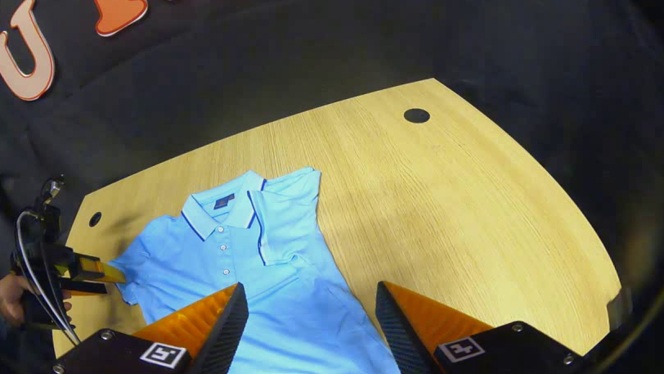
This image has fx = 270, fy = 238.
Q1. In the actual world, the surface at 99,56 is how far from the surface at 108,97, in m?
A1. 0.112m

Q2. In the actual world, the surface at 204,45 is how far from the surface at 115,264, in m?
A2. 0.490m

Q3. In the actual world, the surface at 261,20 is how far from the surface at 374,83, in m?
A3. 0.292m

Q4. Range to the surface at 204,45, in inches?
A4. 14.0in

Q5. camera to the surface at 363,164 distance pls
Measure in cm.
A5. 42.0cm

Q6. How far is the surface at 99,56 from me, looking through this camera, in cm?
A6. 27.8cm

